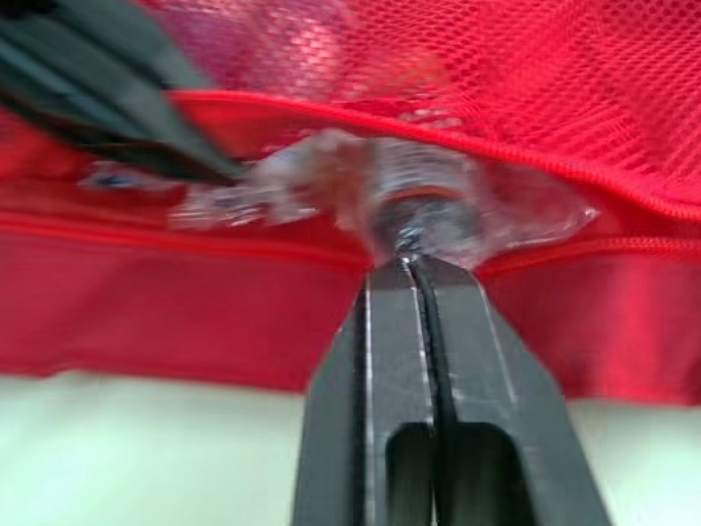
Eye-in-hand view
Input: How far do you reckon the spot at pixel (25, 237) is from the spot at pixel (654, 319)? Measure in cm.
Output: 15.8 cm.
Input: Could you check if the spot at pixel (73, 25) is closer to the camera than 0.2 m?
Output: Yes.
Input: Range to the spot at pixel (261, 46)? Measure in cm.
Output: 15.1 cm.
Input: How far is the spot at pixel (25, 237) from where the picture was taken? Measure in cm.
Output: 13.8 cm.
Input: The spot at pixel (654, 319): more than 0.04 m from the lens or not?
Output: Yes.
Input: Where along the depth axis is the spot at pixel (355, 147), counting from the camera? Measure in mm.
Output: 116 mm.
